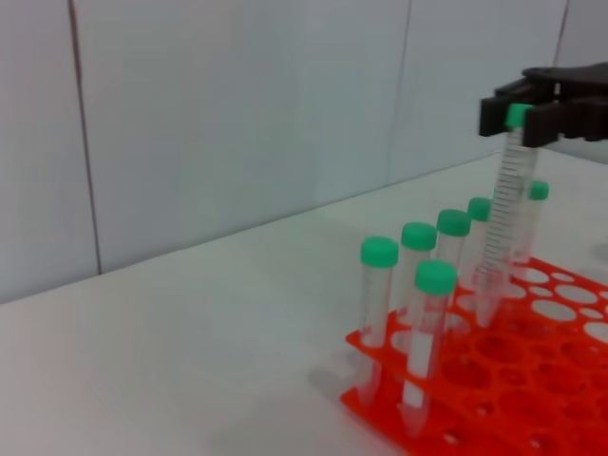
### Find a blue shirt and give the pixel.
The camera can't see the blue shirt from here.

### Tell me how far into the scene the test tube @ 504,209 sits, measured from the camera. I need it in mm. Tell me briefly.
Roughly 360 mm.

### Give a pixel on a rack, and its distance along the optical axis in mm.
532,379, 340 mm

